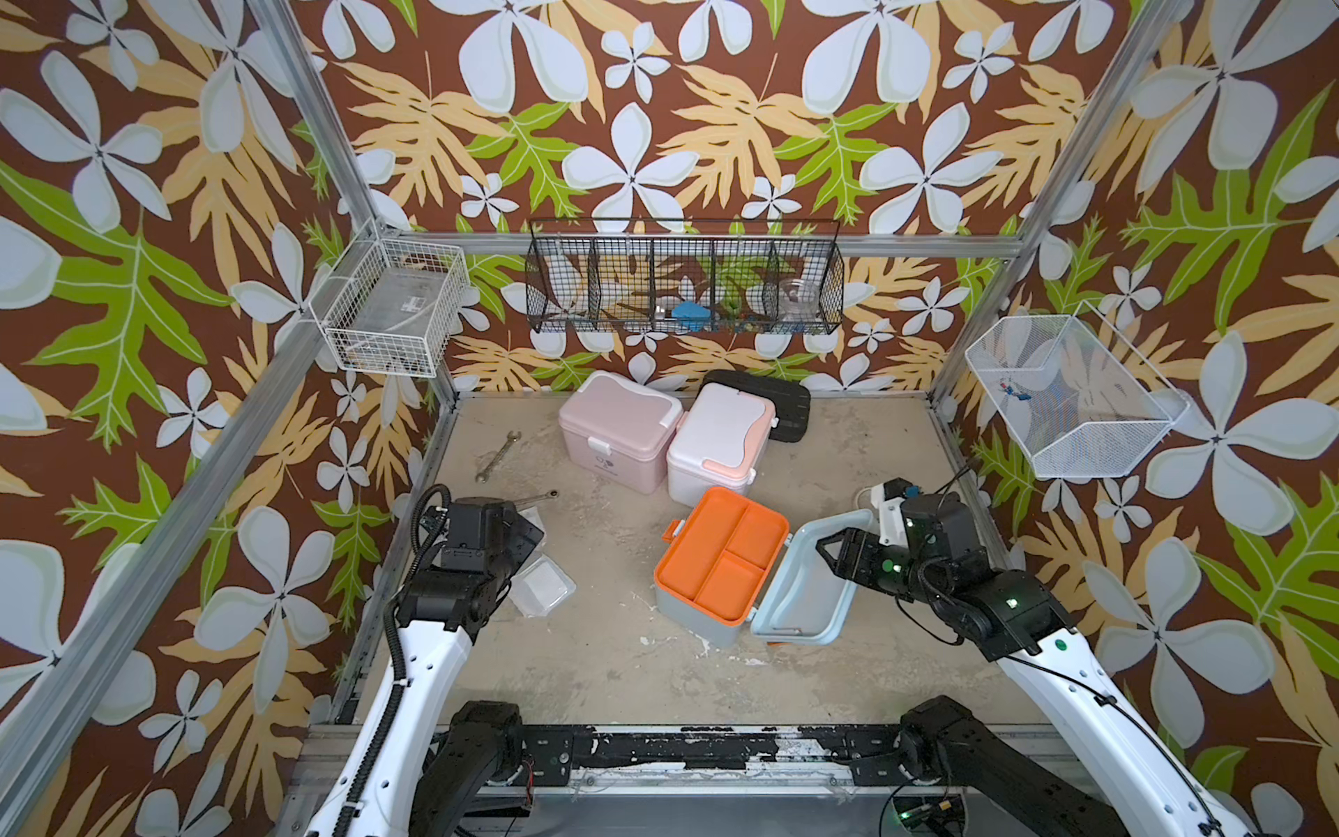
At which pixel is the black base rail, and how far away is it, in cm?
(520, 755), 69.5 cm
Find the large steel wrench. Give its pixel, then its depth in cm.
(481, 477), 108.5 cm
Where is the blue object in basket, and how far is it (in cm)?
(693, 316), 96.0 cm
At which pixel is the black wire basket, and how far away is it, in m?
(787, 275), 0.989 m
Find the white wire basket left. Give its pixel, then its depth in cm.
(394, 308), 87.1 cm
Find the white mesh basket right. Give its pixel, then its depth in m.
(1074, 398), 0.842 m
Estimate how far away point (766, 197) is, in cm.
90.1
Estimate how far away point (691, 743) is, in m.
0.776
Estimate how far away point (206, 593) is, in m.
0.598
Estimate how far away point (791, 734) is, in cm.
78.8
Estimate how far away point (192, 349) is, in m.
0.583
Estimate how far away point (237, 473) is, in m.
0.606
